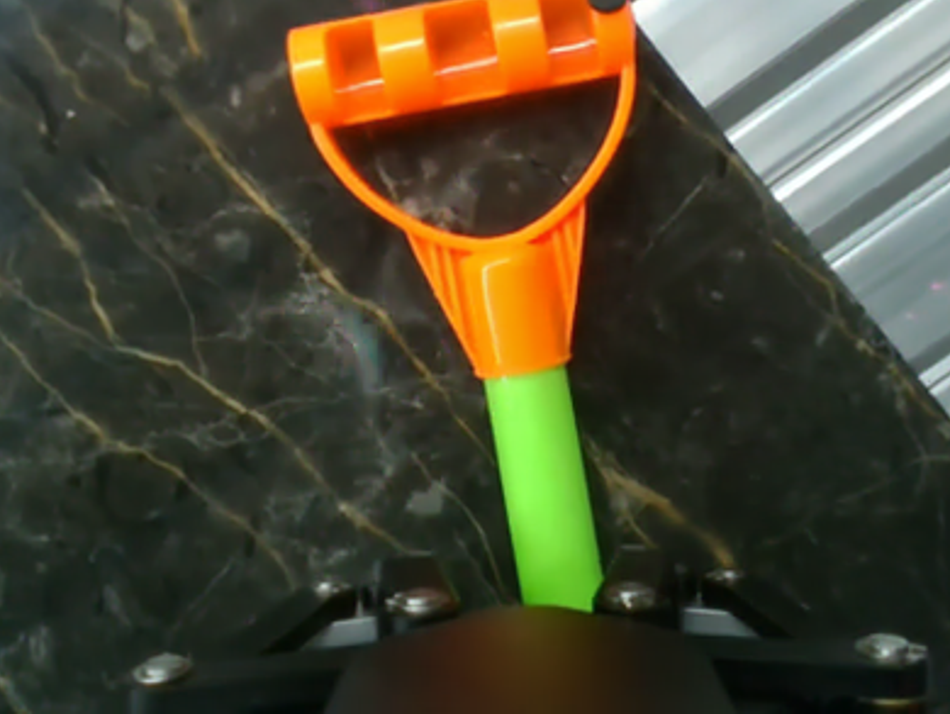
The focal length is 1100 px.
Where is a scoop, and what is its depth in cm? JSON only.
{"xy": [524, 40], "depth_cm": 24.5}
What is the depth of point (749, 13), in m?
0.267
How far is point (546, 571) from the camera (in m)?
0.240
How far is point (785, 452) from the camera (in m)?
0.272
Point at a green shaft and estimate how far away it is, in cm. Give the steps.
Position in the image: (546, 503)
Edge pixels: (506, 500), (585, 486)
Apparent size = √((585 − 506)² + (500 − 486)²) = 80 px
True size ≈ 1.8 cm
Distance = focal length × true size ÷ apparent size = 1100 × 1.8 ÷ 80 = 24.8 cm
